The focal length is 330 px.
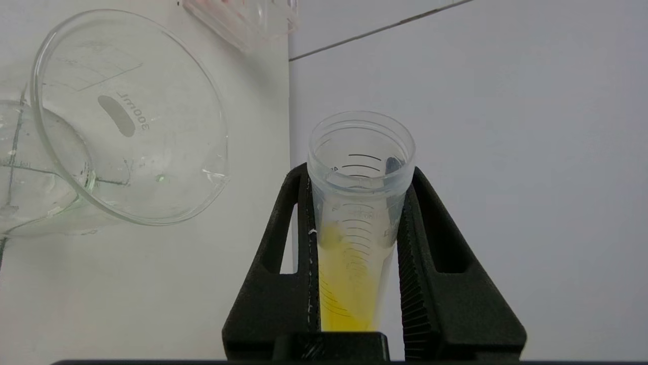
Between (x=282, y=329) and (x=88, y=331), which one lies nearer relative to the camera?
(x=282, y=329)

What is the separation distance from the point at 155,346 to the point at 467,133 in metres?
0.326

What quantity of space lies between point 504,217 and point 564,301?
8.3 centimetres

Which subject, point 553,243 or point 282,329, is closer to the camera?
point 282,329

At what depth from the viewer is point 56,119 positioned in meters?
0.183

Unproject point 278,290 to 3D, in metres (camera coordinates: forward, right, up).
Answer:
(0.079, -0.012, -0.025)

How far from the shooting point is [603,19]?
0.294 m

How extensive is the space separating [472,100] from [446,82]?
0.034 m

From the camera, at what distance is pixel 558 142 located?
29.8 cm

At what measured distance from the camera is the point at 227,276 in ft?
0.948

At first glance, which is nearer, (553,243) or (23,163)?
(23,163)

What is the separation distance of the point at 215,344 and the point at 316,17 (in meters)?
0.404

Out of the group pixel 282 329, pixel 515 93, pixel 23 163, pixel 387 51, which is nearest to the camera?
pixel 282 329

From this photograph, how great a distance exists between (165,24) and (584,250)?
0.394 meters

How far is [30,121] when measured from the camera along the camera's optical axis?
17.1 cm

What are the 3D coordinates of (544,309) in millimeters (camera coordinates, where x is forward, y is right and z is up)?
(284, 190, -107)

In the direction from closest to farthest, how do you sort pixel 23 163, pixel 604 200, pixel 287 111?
pixel 23 163 → pixel 604 200 → pixel 287 111

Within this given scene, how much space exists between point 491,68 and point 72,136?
35.8cm

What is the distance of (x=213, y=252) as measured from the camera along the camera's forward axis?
278mm

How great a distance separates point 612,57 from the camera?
0.288 m

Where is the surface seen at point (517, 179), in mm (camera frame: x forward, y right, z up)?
(309, 180, 7)

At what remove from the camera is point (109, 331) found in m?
0.195

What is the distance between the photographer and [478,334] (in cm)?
6.7
